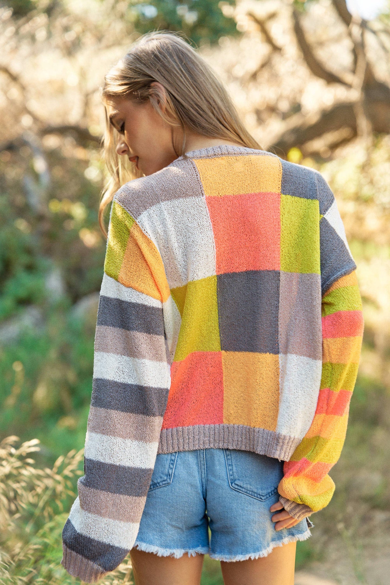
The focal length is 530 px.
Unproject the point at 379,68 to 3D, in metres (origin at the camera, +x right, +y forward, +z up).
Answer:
(2.30, 6.64, 2.80)

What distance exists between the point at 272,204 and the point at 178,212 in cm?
21

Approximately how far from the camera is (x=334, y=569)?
2.80 m

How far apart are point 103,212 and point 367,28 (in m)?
4.84

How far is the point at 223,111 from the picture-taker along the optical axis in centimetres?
127

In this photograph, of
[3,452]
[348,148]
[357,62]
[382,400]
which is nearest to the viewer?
[3,452]

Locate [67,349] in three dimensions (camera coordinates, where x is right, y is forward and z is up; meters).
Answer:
(-1.27, 5.29, -0.57)

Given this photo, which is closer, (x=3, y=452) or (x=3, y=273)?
(x=3, y=452)

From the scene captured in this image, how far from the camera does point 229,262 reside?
1.18 meters

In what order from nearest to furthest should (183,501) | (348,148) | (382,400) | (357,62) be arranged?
(183,501) < (382,400) < (357,62) < (348,148)

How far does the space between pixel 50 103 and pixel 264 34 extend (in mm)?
3551

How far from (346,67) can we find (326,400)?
7411mm

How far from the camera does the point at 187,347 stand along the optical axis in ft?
3.85

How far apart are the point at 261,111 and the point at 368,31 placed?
2.71 meters

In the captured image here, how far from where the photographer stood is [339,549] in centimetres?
303

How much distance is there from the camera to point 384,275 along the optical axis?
222 inches

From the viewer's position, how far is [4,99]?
7.86m

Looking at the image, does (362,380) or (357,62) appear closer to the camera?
(362,380)

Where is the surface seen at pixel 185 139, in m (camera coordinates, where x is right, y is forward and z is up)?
(-0.02, 1.26, 0.36)

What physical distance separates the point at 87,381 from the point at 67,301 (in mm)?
1775

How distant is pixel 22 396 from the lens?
4.46 meters

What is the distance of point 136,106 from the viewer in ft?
4.13

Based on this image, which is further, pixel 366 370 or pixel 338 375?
pixel 366 370
